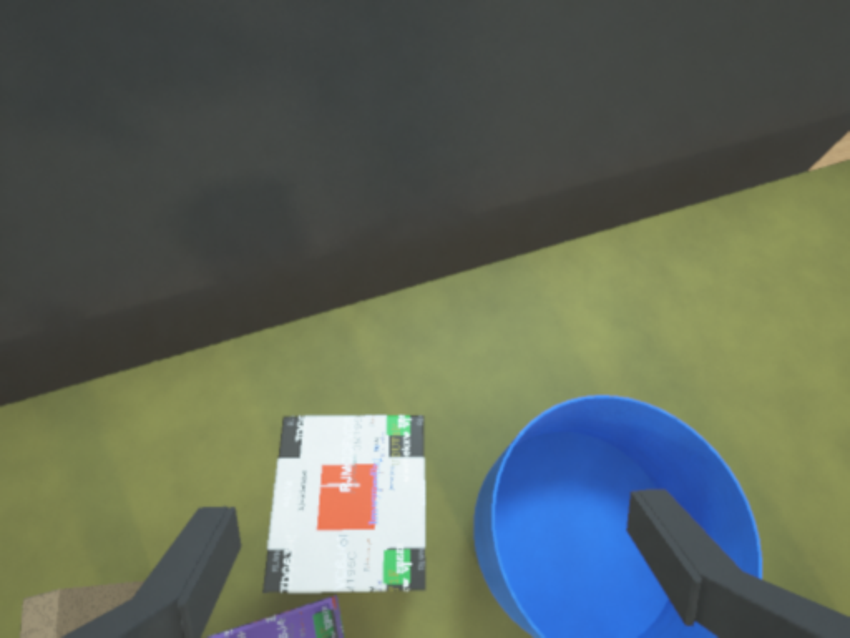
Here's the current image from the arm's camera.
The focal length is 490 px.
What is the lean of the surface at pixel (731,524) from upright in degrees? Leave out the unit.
0
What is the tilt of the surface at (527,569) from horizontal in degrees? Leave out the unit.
0
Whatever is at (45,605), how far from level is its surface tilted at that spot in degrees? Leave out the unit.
0
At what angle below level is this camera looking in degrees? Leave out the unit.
64
